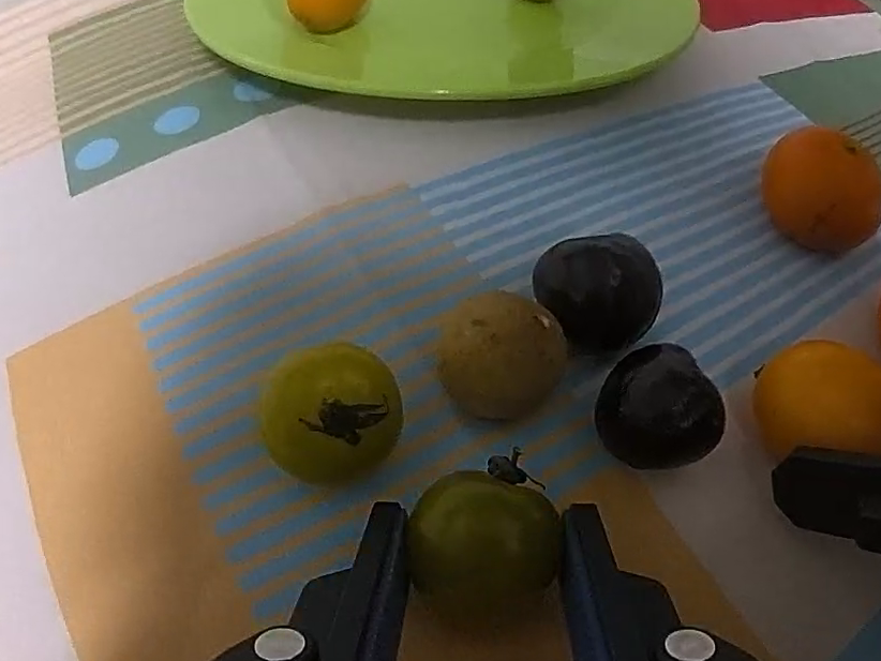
Which side, right or left, should the arm veer to avoid clipping the small orange fruit at (821, 181)? left
Cropping away the lower part of the picture bit by bit, which of the small orange fruit at (821, 181) or the green fruit at (332, 399) is the last to remain? the small orange fruit
Which of the small orange fruit at (821, 181) or the green fruit at (332, 399) could be slid right, as the camera sees it, without getting any closer to the other? the small orange fruit
For a loop over y counting up from 0 in top-left-origin pixel coordinates, which is reached first, the small orange fruit at (821, 181) or the green fruit at (332, 399)? the small orange fruit
